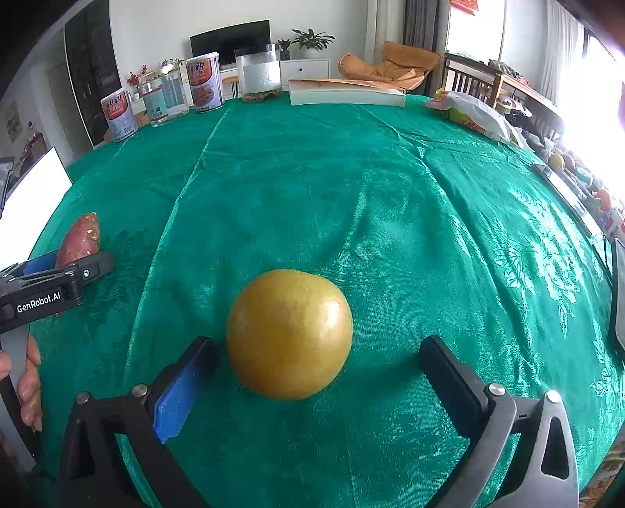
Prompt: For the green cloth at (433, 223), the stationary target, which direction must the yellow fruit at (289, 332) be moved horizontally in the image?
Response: Right.

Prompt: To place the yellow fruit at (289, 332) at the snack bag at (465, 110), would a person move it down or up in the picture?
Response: Up.

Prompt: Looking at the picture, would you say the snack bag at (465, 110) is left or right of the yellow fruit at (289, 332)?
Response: Right.

